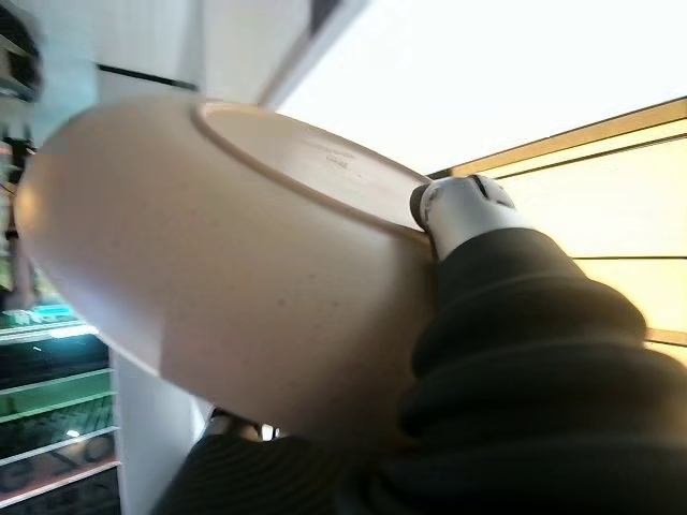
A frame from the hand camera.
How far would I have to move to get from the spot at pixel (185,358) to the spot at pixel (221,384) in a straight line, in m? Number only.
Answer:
0.010
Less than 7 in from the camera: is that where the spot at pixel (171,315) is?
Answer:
yes
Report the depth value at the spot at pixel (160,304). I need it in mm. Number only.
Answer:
76
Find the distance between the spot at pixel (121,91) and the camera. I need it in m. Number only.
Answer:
1.836
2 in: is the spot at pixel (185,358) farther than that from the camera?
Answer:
yes
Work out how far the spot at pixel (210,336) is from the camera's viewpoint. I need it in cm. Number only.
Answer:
7.5
